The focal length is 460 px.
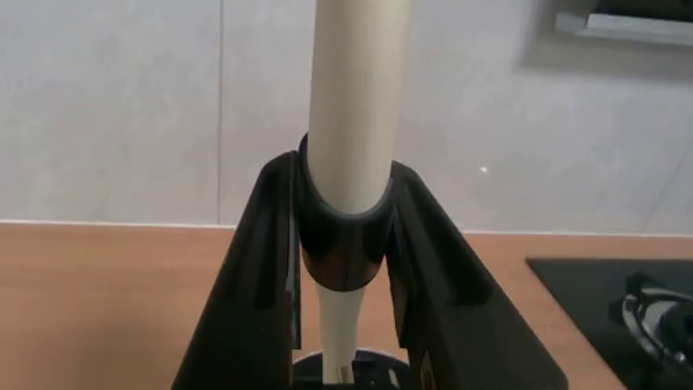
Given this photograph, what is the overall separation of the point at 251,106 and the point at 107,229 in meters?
0.287

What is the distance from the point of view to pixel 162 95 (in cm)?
62.5

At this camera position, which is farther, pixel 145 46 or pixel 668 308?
pixel 668 308

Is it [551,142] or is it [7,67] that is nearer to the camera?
[7,67]

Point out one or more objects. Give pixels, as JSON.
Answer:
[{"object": "knife", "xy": [358, 75]}]

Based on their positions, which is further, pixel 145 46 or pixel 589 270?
pixel 589 270

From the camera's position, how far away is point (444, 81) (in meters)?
0.698

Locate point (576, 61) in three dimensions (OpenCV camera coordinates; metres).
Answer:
(0.350, -0.203, 0.724)

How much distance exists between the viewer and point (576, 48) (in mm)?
710

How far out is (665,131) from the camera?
2.754ft

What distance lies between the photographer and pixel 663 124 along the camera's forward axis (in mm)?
828

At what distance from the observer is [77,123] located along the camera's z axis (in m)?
0.621

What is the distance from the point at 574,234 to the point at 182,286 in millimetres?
745

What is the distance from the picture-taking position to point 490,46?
26.89 inches

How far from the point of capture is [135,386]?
453mm

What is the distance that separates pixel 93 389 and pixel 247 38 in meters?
0.459

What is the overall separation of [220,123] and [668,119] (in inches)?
29.77

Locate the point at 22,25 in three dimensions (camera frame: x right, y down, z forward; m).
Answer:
(-0.413, -0.216, 0.542)
